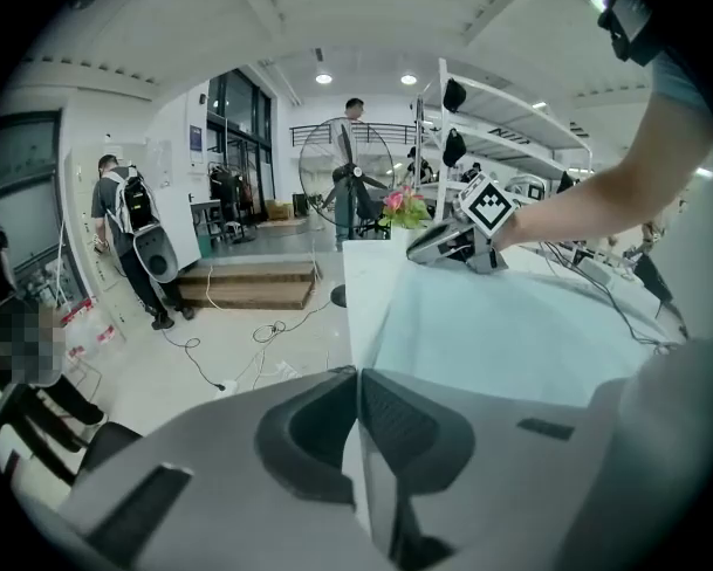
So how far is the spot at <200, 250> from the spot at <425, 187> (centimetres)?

287.2 cm

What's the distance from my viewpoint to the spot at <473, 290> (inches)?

8.5 in

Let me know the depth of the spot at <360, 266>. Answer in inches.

11.5 in

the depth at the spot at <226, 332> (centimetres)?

116.3 cm

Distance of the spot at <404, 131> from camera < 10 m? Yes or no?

Yes

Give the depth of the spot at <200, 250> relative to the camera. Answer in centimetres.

197.2 cm

